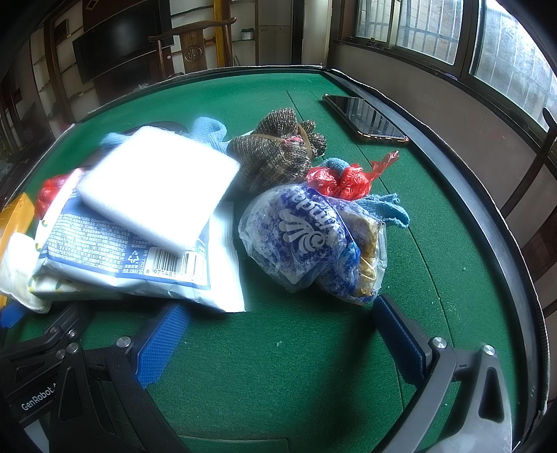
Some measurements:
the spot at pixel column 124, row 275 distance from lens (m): 0.079
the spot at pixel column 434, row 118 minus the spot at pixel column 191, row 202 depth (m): 0.640
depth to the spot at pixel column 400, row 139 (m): 0.216
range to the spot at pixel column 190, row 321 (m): 0.106
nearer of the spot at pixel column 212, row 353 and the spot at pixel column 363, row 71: spot at pixel column 212, row 353
